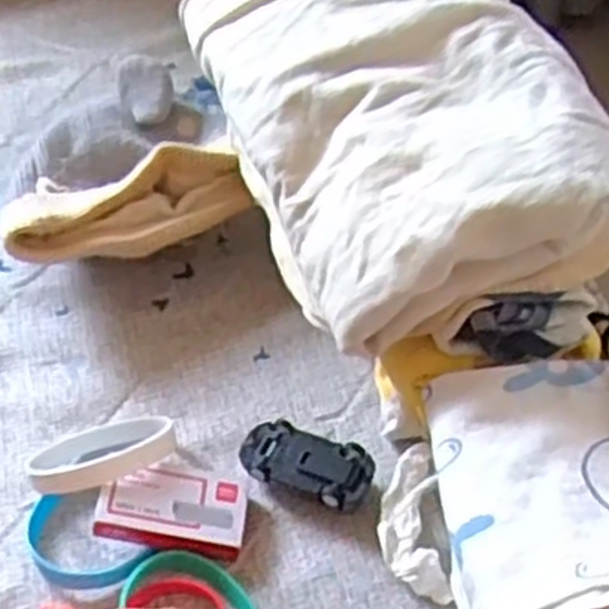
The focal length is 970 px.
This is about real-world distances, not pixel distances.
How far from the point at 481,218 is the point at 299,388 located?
169mm

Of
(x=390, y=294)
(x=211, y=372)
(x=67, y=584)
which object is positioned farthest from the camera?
(x=211, y=372)

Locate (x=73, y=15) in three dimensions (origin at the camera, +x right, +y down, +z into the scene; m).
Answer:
(-0.181, -0.226, 0.771)

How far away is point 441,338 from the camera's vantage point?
0.440m

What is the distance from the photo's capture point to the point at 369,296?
40.2cm

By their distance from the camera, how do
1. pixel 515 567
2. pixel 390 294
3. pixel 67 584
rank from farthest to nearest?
pixel 67 584 → pixel 390 294 → pixel 515 567

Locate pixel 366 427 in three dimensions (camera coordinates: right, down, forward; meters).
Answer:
(0.031, 0.063, 0.493)

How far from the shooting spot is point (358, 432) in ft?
1.615

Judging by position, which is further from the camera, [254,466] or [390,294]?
[254,466]

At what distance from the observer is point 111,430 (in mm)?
478

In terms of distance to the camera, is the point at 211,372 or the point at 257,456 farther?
the point at 211,372

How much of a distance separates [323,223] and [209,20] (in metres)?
0.155

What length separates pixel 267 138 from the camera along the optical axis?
1.512 ft

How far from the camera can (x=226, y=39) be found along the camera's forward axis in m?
0.502

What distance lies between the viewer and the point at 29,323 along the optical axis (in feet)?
1.829

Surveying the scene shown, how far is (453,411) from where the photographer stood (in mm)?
401

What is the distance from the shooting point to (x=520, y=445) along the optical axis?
38.5 centimetres

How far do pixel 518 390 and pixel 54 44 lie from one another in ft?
1.643

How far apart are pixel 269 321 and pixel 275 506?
0.119 meters

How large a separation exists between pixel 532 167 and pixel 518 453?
0.368ft

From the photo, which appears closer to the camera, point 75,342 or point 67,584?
point 67,584

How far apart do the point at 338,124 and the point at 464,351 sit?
0.389 feet

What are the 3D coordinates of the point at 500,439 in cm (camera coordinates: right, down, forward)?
(7.8, 5.4, 38.8)
